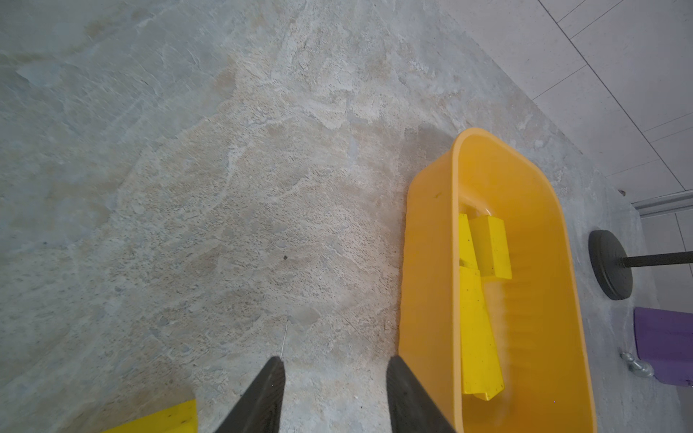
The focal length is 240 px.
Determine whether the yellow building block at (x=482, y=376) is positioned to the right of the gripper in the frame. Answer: yep
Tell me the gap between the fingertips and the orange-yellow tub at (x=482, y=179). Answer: 9.5 inches in a straight line.
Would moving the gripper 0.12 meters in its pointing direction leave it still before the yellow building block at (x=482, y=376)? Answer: nope
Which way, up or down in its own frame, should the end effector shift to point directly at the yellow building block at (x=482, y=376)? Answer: Move the gripper down.
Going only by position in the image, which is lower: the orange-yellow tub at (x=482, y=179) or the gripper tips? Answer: In the image, the gripper tips appear lower than the orange-yellow tub at (x=482, y=179).
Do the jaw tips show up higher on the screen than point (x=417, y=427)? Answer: Yep.
